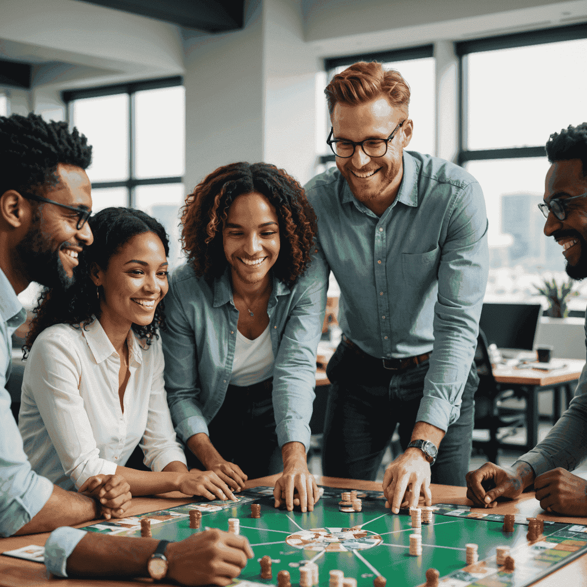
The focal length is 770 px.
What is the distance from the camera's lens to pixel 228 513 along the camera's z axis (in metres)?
1.73

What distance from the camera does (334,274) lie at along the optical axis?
2421 mm

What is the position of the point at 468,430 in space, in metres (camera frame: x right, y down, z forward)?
(0.53, 0.41, 2.30)

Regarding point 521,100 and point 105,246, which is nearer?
point 105,246

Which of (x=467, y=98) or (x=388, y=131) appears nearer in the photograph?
(x=388, y=131)

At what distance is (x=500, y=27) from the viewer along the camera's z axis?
648 centimetres

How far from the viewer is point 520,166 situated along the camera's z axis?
22.4 ft

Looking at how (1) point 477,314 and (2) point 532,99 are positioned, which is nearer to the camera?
(1) point 477,314

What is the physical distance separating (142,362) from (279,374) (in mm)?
382

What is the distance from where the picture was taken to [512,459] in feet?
19.6

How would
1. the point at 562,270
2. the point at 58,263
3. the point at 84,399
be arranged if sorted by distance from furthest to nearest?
1. the point at 562,270
2. the point at 84,399
3. the point at 58,263

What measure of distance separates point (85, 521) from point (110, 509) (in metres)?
0.06

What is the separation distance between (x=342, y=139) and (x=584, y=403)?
0.96 metres

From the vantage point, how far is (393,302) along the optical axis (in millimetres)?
2315

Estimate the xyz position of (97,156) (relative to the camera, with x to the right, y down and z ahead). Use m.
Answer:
(-2.32, -1.62, 9.11)

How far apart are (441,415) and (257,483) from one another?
53cm

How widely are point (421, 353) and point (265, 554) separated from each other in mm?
1053

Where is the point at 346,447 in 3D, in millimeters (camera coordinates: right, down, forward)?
(163, 472, 2345)

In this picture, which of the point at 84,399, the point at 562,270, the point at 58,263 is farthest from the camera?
the point at 562,270

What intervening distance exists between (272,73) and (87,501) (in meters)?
5.88

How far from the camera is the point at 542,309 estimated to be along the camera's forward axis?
6334 mm

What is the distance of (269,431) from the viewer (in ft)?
7.61

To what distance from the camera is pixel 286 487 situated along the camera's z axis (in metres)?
1.79
